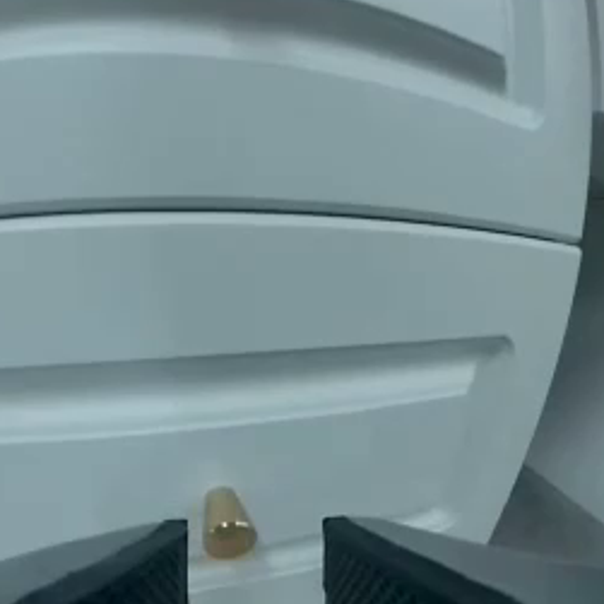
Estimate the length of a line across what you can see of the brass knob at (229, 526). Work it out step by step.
Physical size ~ 2.7 cm
Edges: (229, 489), (229, 557)
Size in pixels = 557 - 489 = 68 px
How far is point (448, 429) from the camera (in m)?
0.168
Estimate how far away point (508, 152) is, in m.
0.125
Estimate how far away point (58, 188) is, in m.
0.094
